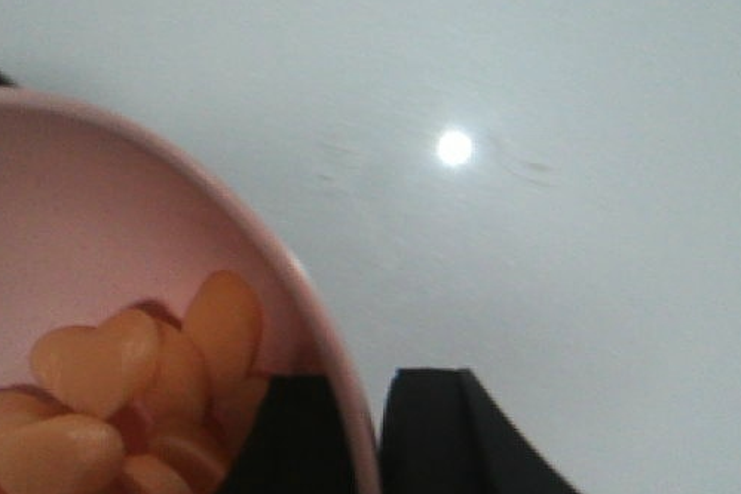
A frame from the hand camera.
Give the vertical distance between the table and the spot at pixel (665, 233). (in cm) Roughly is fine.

It's 0 centimetres up.

